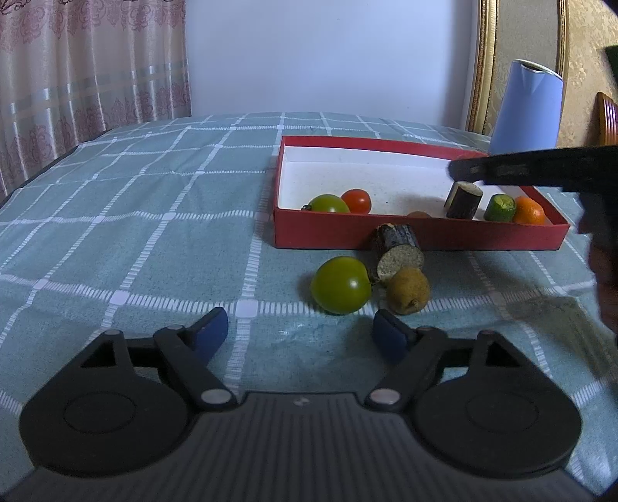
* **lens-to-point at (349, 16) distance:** 829 mm
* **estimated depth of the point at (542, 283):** 186 mm
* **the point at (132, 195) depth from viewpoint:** 285 mm
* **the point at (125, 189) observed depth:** 299 mm
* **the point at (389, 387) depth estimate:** 64 mm
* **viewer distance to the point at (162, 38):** 924 mm
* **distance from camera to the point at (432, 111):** 966 mm
